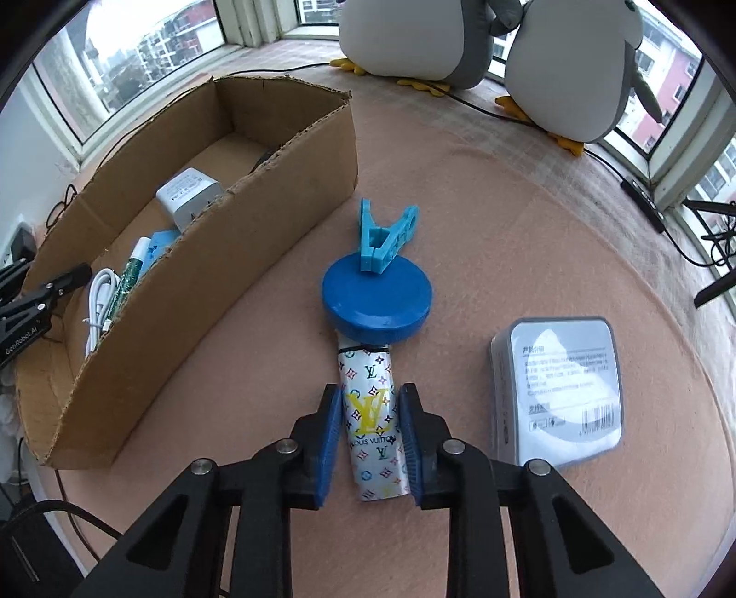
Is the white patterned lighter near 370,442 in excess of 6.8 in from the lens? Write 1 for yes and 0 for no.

0

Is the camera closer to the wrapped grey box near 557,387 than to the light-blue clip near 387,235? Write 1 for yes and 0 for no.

1

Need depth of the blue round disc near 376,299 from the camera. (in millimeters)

Somewhere near 121 mm.

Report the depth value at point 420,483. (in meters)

I'd say 0.068 m.

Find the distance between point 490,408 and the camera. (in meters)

That's 0.123 m.

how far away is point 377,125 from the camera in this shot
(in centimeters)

19.4 cm, roughly.

